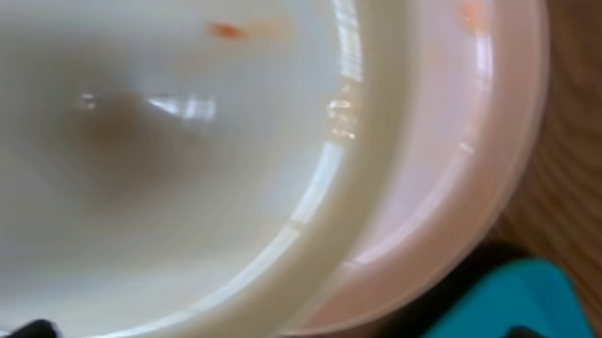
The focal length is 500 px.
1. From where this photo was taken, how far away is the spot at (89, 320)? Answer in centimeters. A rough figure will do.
18
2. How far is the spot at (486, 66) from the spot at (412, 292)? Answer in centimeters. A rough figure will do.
11
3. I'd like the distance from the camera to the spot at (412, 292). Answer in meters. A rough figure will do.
0.25
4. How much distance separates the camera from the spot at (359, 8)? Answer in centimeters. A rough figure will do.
20
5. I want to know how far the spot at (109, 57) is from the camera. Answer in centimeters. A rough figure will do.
16
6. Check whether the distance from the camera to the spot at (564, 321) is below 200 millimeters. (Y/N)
N.
